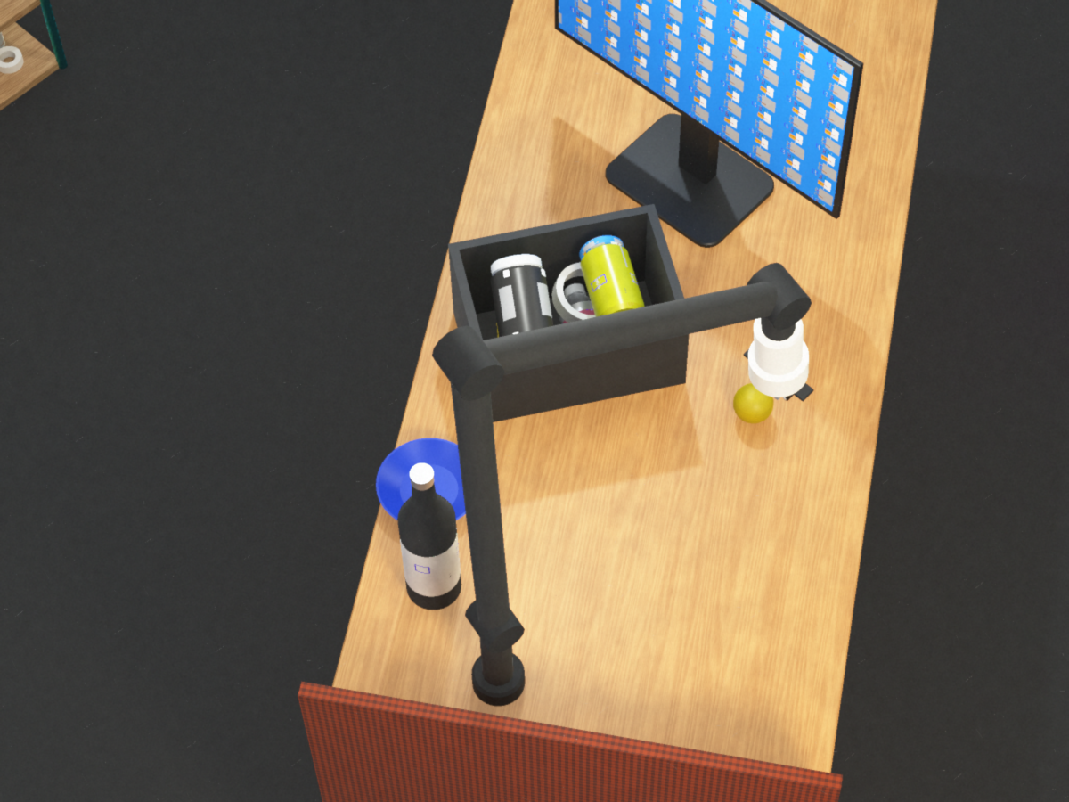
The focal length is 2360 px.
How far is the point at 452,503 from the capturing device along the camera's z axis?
3299mm

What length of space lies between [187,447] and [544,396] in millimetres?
1225

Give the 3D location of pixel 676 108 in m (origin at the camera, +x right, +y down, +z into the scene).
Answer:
(0.209, -0.431, 3.477)

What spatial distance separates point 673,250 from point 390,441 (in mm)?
1015

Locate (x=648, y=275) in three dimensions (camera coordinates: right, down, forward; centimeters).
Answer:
(16.7, -18.3, 345.1)

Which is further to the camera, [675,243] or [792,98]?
[675,243]

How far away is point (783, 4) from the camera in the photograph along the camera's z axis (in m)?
3.786

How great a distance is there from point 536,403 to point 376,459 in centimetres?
104.6

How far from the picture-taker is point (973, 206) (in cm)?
464.3

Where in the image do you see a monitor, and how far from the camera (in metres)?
(728, 97), 3.360 metres

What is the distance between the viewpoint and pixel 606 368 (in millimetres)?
3322

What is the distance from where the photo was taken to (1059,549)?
166.61 inches

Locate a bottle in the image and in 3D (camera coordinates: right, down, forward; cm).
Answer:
(428, 544), at (-13.7, 18.5, 305.8)

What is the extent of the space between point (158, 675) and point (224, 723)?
0.154 m

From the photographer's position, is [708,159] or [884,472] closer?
[708,159]

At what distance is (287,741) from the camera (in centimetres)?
405.6

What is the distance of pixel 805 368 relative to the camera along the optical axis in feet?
9.425

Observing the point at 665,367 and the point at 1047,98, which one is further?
the point at 1047,98

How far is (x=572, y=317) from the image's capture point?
3354mm
